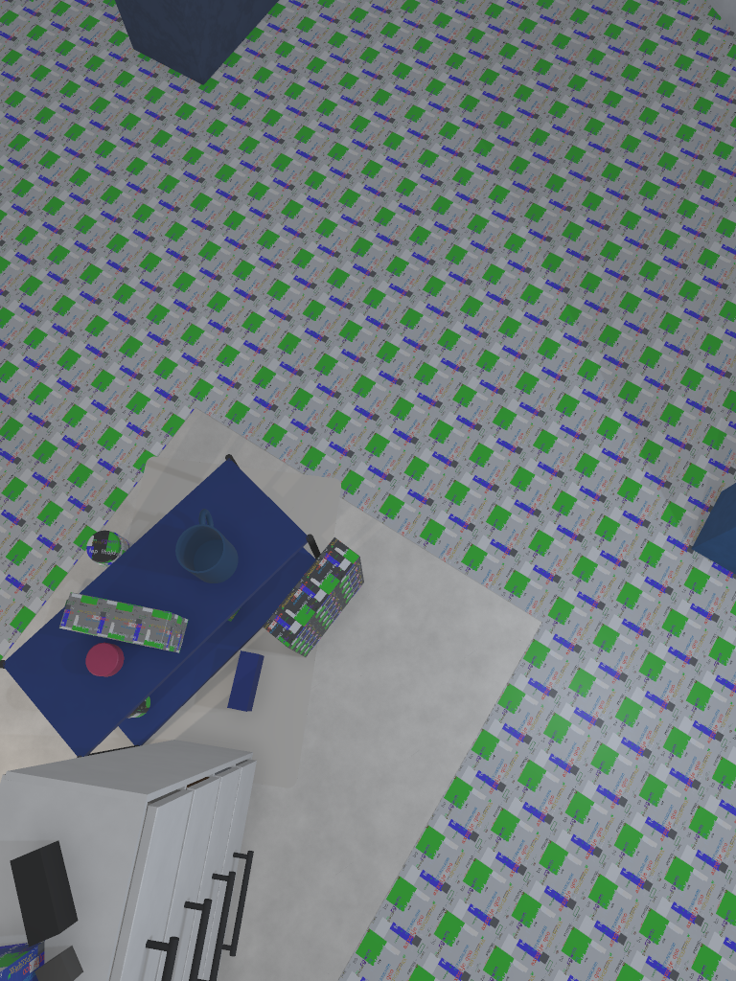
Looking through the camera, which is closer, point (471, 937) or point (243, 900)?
point (243, 900)

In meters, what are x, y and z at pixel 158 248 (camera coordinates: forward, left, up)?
(2.646, 0.796, 0.920)

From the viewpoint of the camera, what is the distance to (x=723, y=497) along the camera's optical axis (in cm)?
226.2

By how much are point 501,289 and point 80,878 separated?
230.2 centimetres

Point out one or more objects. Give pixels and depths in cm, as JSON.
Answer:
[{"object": "cylinder", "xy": [104, 659], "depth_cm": 112.1}]

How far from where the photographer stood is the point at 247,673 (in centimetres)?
135.5

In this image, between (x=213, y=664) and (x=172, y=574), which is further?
(x=213, y=664)

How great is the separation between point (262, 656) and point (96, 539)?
400 millimetres

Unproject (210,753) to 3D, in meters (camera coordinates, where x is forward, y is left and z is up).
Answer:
(1.235, 0.280, -0.467)

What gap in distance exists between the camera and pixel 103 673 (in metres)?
1.114

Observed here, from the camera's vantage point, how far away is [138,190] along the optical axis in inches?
107.32

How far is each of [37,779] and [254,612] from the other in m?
0.685

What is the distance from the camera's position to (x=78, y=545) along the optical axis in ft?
7.602

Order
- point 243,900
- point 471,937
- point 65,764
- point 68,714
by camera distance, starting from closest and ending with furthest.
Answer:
point 65,764
point 68,714
point 243,900
point 471,937

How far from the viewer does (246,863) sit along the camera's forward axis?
48.52 inches

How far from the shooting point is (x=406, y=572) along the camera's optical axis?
1.465 metres

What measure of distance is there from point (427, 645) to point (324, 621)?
23.9 centimetres

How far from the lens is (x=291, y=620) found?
45.90 inches
